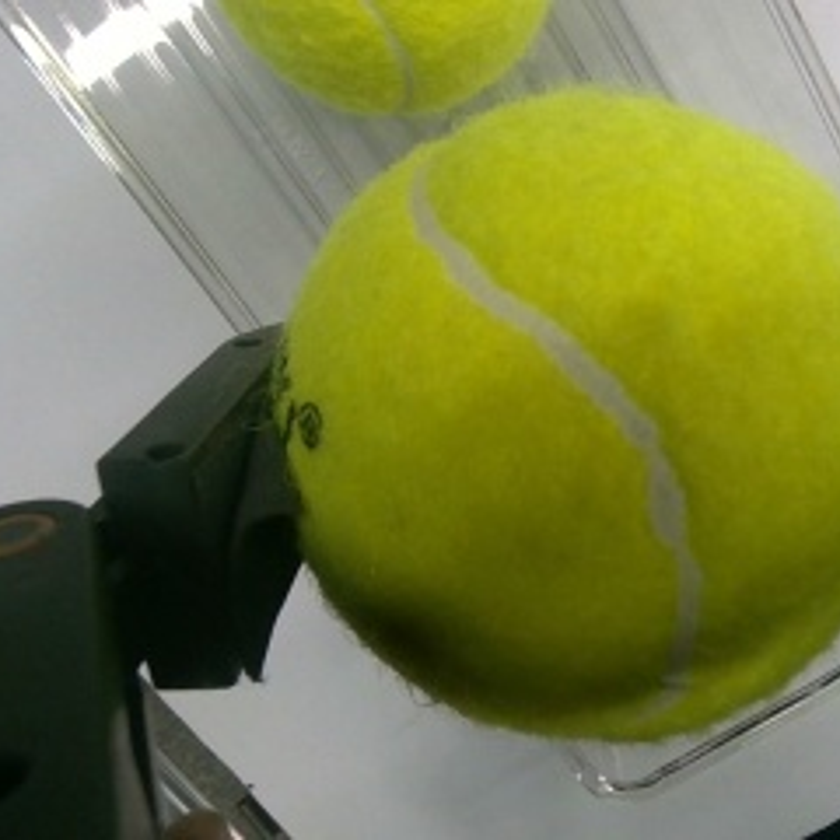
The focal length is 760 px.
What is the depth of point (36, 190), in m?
0.18
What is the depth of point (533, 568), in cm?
7.0
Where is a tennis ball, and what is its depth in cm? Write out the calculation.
Pixel: (386, 57)
Edge pixels: (264, 56), (519, 56)
Span in pixels = 519 − 264 = 255 px
True span ≈ 4.5 cm
Depth = focal length × true span ÷ span in pixels = 760 × 4.5 ÷ 255 = 13.4 cm
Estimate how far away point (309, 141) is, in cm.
17.7
